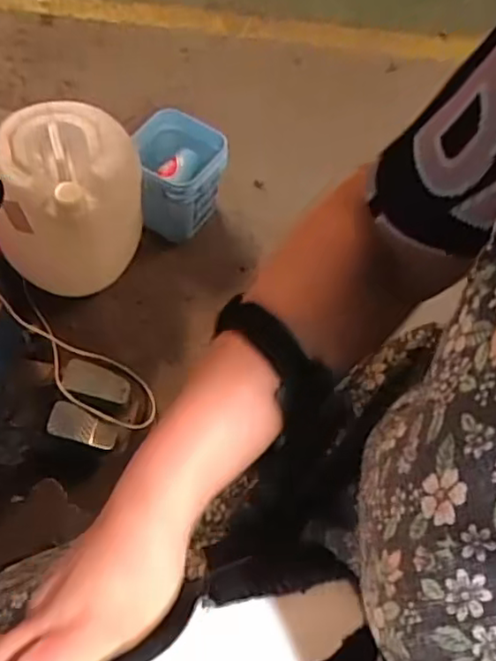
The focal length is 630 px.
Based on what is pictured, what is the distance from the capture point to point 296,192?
6.239ft

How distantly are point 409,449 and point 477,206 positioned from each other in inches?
4.59

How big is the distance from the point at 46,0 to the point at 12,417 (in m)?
1.482

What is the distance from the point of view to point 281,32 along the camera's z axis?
7.914ft

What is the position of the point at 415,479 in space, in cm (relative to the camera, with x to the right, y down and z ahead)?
(6.2, 5.8, 24.1)

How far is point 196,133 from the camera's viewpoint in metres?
1.609

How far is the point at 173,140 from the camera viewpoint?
165.4cm

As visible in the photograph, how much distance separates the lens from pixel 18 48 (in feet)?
6.392

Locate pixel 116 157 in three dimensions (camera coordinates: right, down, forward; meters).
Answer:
(-0.289, -0.356, 1.402)

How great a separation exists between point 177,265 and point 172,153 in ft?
0.899

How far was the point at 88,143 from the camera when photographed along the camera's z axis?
1377 mm

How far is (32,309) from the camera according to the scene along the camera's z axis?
57.10 inches

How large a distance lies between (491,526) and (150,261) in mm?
1473

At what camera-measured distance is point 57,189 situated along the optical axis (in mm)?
1312

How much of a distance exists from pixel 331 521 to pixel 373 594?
0.133 meters

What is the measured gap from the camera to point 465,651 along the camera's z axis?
20.0cm

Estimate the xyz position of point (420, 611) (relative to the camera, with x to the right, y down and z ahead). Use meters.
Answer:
(0.061, 0.101, 0.219)
